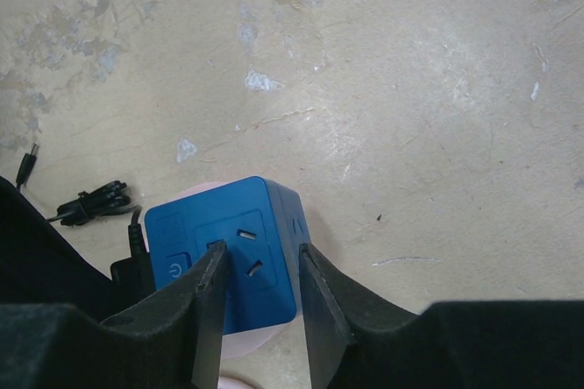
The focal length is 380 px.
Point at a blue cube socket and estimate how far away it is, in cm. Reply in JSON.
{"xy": [244, 213], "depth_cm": 15.2}
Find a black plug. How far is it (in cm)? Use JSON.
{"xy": [30, 157], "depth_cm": 31.7}
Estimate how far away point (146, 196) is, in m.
0.275
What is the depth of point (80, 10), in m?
0.323
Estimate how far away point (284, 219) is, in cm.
16.0
